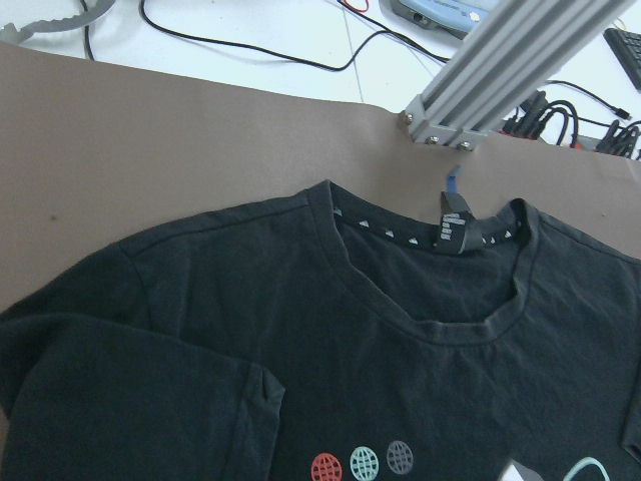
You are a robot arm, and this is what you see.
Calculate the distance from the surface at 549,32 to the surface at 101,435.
33.8 centimetres
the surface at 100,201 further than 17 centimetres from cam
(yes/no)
Yes
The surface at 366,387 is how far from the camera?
27.8 centimetres
